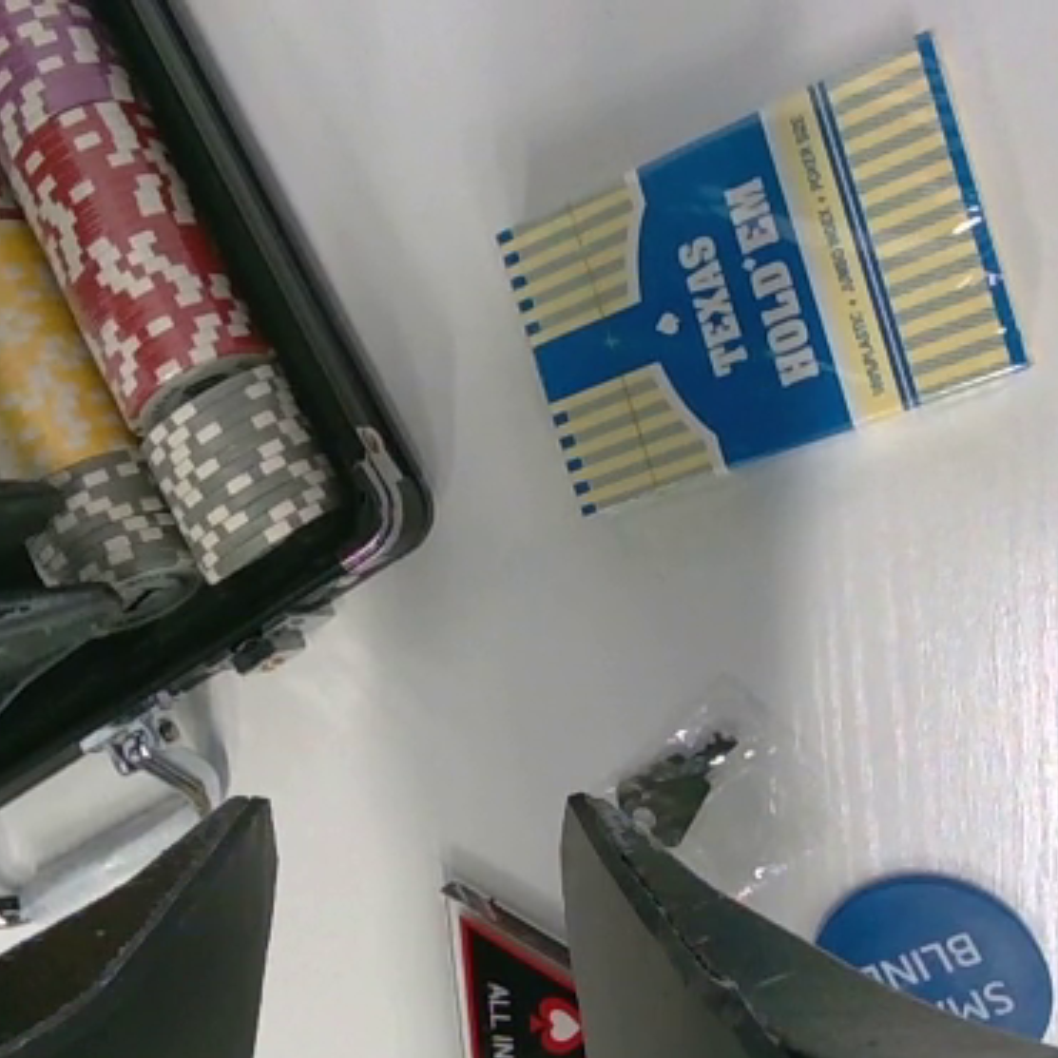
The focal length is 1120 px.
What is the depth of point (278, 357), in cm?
26.0
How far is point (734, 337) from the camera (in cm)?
22.4
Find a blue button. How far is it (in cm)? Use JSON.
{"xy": [928, 933], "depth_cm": 24.2}
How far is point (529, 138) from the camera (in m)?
0.255
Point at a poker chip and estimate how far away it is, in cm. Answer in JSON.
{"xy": [235, 463], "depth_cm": 24.7}
